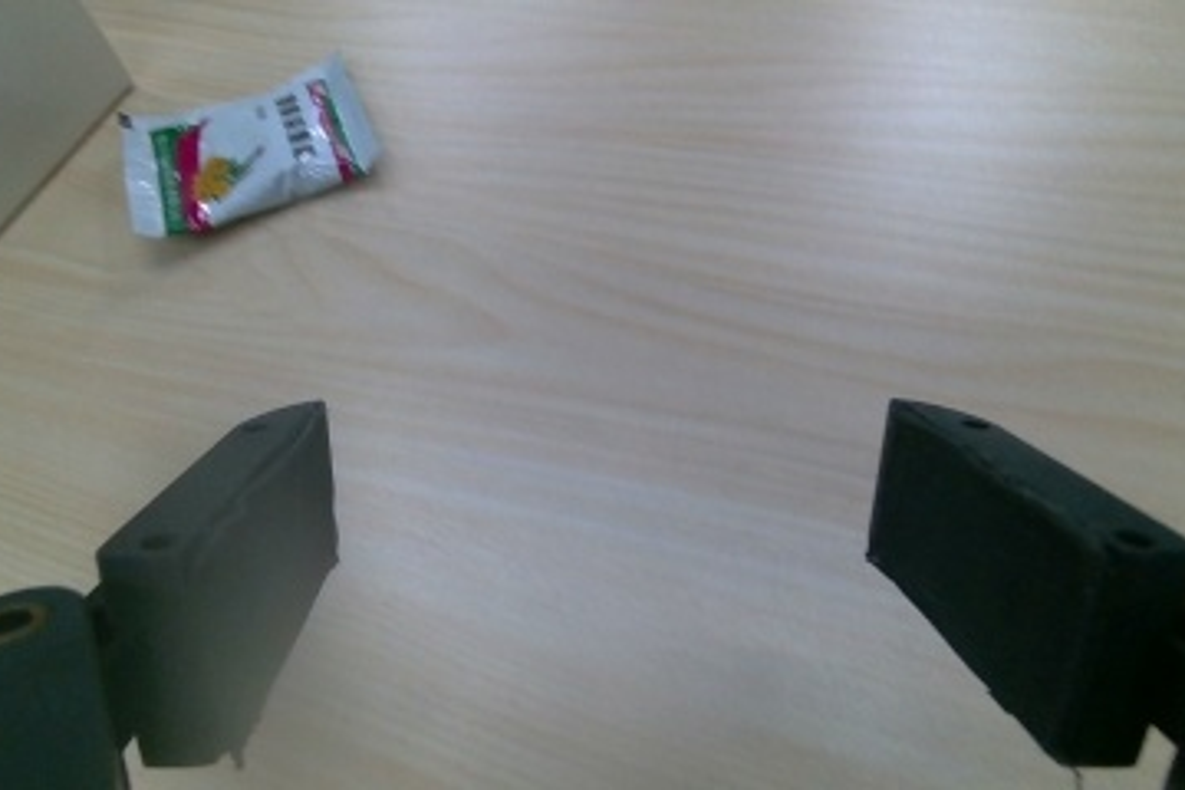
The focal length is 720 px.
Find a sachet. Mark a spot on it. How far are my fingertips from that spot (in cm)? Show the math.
Where the fingertips would meet: at (598, 436), depth ≈ 11.2 cm
Sachet: at (241, 149), depth ≈ 23.8 cm
Forward = object depth - fingertip depth = 23.8 - 11.2 = 12.6 cm
Right of the fingertips ≈ -10.9 cm
Down from the fingertips ≈ -8.8 cm
Total distance = √(forward² + right² + down²) = √(12.6² + (-10.9)² + (-8.8)²) = 18.8 cm
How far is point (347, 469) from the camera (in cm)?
18.1
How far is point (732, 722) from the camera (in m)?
0.145
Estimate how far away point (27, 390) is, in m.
0.204
